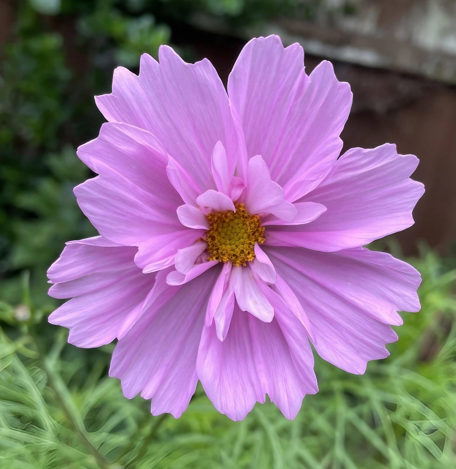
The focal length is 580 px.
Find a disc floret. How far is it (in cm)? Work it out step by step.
Location: (234, 235)
Endpoints: (209, 257), (257, 215)
Size in pixels = √((257 - 209)² + (257 - 215)²) = 64 px
Actual size ≈ 1.4 cm
Depth = focal length × actual size / size in pixels = 580 × 1.4 / 64 = 12.7 cm
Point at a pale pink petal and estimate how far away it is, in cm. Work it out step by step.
Location: (289, 113)
Endpoints: (260, 38), (316, 184)
Size in pixels = √((316 - 260)² + (184 - 38)²) = 156 px
Actual size ≈ 3.1 cm
Depth = focal length × actual size / size in pixels = 580 × 3.1 / 156 = 11.5 cm
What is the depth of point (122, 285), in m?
0.118
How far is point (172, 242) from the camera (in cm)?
11.9
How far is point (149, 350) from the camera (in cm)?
12.0
